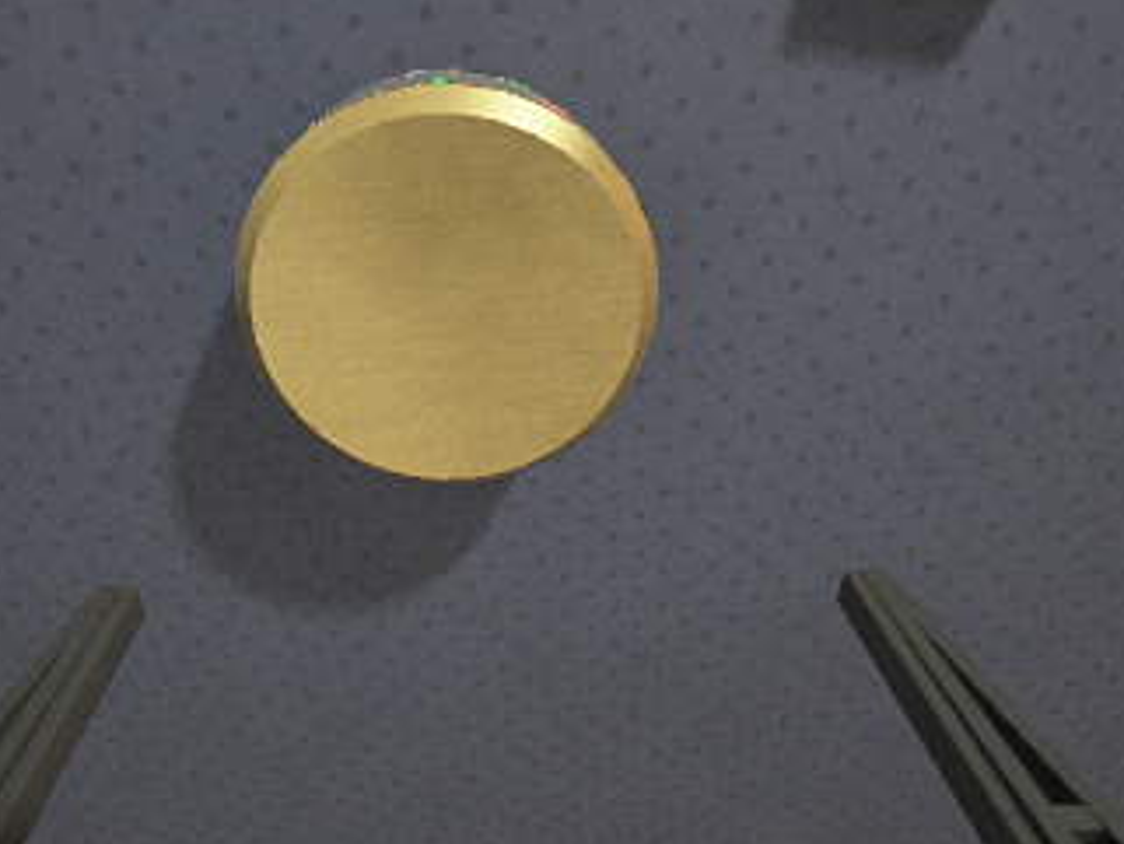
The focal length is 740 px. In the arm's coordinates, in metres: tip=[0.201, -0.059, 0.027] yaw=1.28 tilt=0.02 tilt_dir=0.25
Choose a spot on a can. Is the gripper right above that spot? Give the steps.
Can: pixel (446, 278)
Going straight down, the gripper lands at: (479, 332)
Offset right in the picture ~ -0.006 m
Offset up in the picture ~ 0.012 m
Picture right, in the arm's axes = (cos(yaw), sin(yaw)) = (cos(1.28), sin(1.28)) = (0.287, 0.958)
Picture up, in the arm's axes = (-sin(yaw), cos(yaw)) = (-0.958, 0.287)
Move = offset right * picture right + offset up * picture up = -0.006 * (0.287, 0.958) + 0.012 * (-0.958, 0.287) = (-0.013, -0.002) m
Target = tip + move = (0.201, -0.059) + (-0.013, -0.002) = (0.188, -0.061) m
Length of the move = sqrt((-0.013)**2 + (-0.002)**2) = 0.013 m
Lined up (within 0.02 m)? 0.013 < 0.02, so yes
